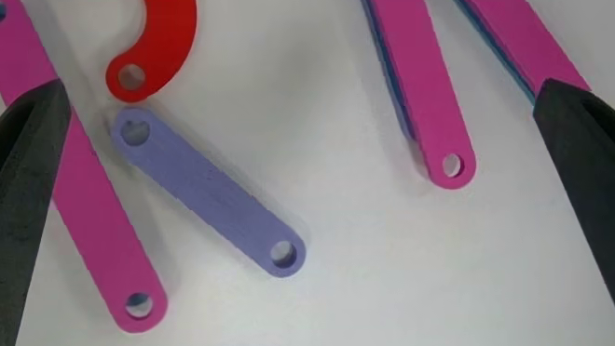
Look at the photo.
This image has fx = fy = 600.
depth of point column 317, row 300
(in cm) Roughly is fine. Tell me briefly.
The camera sees point column 317, row 300 at a depth of 24 centimeters.
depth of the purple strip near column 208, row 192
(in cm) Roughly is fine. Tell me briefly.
The camera sees the purple strip near column 208, row 192 at a depth of 22 centimeters.
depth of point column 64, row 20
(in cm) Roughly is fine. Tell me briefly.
The camera sees point column 64, row 20 at a depth of 21 centimeters.
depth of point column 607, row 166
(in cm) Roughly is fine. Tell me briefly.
The camera sees point column 607, row 166 at a depth of 10 centimeters.
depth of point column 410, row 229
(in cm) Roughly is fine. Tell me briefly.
The camera sees point column 410, row 229 at a depth of 25 centimeters.
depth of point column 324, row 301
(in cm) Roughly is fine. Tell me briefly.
The camera sees point column 324, row 301 at a depth of 24 centimeters.
